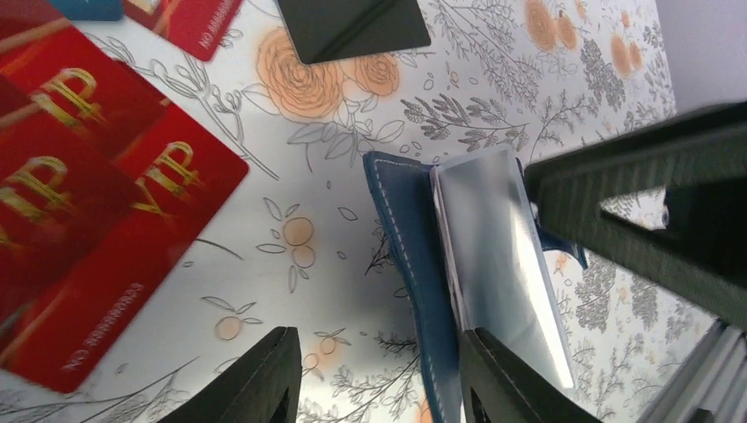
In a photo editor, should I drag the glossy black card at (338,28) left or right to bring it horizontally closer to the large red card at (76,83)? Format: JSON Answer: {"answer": "left"}
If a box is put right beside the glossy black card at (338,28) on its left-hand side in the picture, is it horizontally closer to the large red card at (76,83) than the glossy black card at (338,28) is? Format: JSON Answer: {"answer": "yes"}
